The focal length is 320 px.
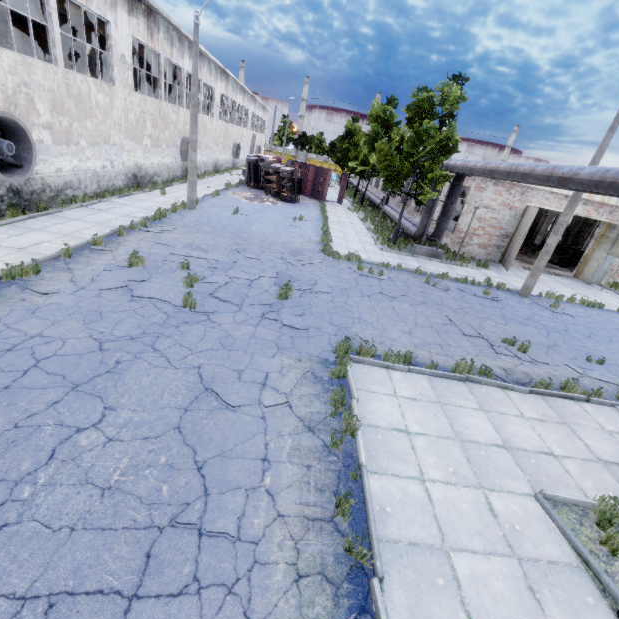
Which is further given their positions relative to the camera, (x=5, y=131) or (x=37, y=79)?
(x=37, y=79)

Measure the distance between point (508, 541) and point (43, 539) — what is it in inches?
233

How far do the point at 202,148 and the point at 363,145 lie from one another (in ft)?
51.3

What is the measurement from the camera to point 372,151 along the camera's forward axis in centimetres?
3003

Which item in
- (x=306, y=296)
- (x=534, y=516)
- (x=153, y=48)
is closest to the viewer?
(x=534, y=516)

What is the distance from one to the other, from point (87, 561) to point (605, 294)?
2676cm

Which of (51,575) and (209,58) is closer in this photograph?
(51,575)

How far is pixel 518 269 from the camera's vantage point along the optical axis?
21528 millimetres

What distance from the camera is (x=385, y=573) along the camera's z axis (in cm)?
387

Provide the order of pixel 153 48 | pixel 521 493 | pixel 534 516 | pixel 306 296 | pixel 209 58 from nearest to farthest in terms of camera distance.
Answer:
pixel 534 516
pixel 521 493
pixel 306 296
pixel 153 48
pixel 209 58

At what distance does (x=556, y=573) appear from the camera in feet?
13.9

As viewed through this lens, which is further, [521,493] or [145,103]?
[145,103]

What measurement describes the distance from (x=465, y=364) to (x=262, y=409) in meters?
5.42

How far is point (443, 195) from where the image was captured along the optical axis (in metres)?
24.7

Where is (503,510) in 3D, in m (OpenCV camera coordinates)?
(3.03, 3.14, 4.95)

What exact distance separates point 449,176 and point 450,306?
8301mm

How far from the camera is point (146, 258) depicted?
10.4m

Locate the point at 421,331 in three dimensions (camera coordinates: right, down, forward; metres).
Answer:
(3.55, 0.70, 10.11)

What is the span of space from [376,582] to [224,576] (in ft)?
5.67

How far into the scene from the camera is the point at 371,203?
120ft

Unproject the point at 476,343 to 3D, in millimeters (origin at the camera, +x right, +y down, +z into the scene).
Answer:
(5288, 1078, 10090)

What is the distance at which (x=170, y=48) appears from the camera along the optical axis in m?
22.0

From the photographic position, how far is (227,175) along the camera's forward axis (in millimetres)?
37363
